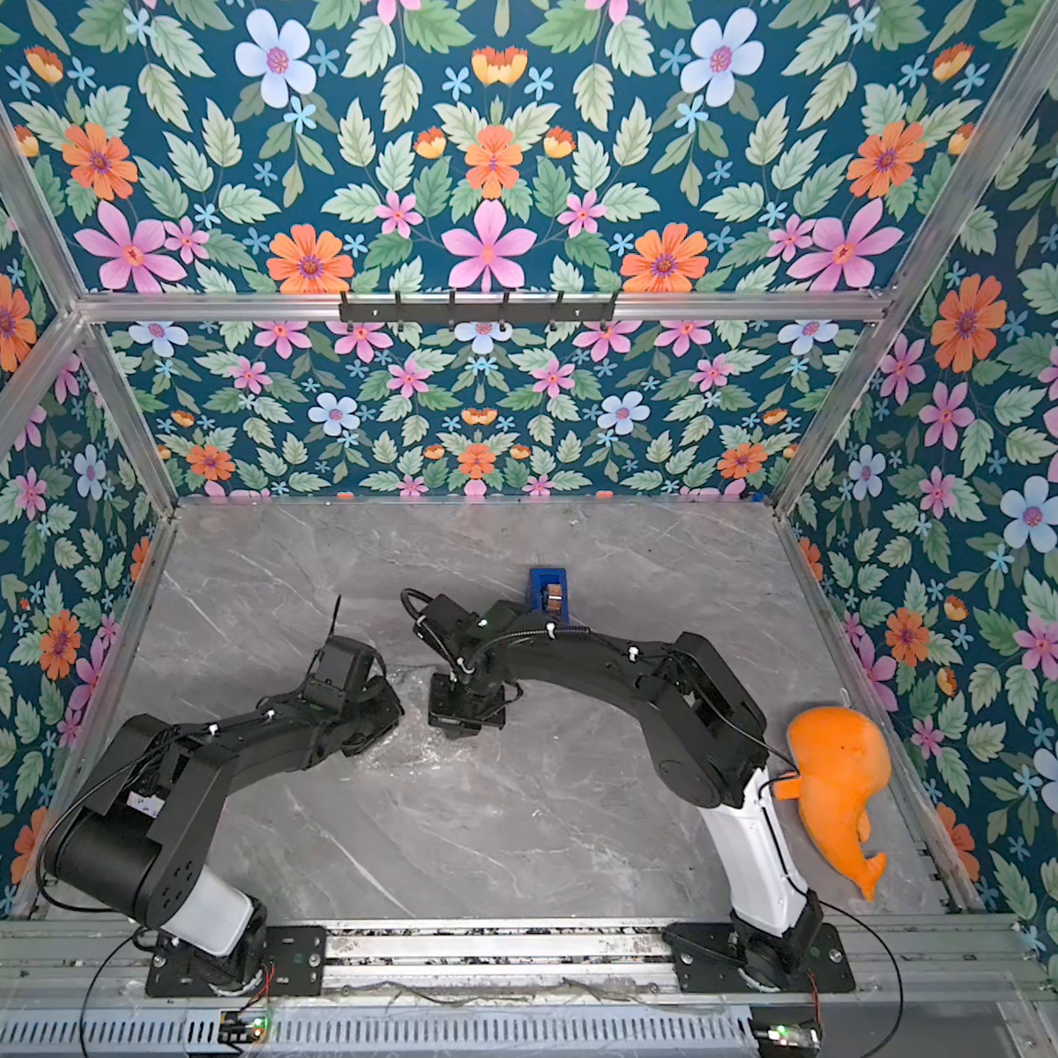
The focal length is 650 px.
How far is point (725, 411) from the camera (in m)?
1.117
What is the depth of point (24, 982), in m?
0.745
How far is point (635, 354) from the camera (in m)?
1.035
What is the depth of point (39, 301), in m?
0.896
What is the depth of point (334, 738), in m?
0.712
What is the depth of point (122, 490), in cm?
114.1
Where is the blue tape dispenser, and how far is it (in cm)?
(554, 587), 100.8 cm
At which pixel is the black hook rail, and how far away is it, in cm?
(452, 311), 93.6 cm
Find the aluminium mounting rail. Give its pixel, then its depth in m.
(3, 963), 0.767 m
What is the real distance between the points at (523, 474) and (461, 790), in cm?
60.1
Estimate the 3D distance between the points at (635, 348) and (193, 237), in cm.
67.1
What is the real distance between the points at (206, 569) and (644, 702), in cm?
83.9
